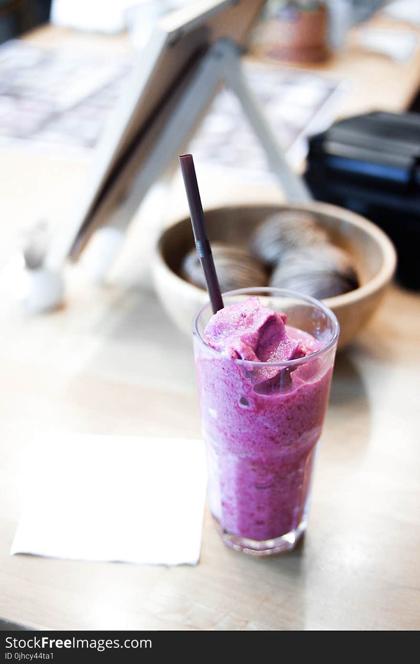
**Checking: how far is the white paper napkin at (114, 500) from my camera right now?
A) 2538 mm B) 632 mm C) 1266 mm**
B

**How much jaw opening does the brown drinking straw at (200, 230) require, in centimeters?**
0.8 cm.

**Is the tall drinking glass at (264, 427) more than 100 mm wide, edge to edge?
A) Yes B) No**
B

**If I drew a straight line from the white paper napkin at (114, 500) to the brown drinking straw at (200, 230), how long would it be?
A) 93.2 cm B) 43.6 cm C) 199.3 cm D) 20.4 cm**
D

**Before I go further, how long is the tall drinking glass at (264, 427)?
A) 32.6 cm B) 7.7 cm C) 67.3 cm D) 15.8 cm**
D

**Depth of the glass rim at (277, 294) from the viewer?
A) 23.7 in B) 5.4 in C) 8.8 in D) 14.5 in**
A

